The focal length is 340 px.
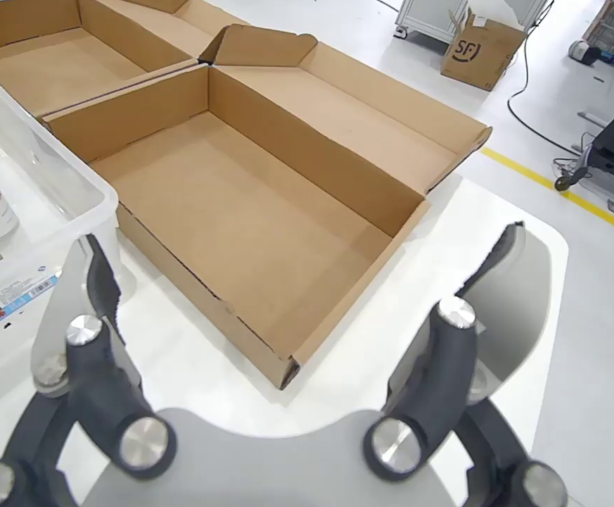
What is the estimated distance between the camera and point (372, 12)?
279.8 cm

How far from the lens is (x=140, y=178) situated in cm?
35.7

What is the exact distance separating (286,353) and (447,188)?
32.7cm

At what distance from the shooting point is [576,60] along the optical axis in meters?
3.352

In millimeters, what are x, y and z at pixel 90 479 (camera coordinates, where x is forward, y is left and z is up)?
(211, 136, -143)

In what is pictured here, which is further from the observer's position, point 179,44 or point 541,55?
point 541,55

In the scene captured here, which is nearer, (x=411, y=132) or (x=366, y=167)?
(x=366, y=167)

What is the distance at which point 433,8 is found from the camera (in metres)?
2.262

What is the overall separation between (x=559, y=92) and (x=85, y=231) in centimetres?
348.6

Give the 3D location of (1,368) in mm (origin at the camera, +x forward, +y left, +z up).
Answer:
(235, 224, -86)

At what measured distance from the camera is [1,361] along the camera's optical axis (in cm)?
23.5

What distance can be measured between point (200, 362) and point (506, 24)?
253.9 centimetres

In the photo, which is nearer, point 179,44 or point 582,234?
point 179,44

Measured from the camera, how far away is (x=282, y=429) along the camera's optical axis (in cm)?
25.7

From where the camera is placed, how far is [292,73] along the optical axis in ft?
1.626

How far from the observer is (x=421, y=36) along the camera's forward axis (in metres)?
2.667

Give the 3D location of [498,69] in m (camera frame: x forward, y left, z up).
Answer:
(2.079, -1.259, 1.199)

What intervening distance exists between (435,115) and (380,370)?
384 millimetres

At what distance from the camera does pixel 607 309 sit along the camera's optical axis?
1.263 meters

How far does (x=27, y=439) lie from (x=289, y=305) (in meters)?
0.245

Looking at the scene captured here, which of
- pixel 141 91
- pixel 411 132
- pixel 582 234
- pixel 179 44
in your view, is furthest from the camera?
pixel 582 234

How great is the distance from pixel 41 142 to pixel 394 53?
2627mm

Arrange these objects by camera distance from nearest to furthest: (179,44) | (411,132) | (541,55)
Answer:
(179,44) → (411,132) → (541,55)
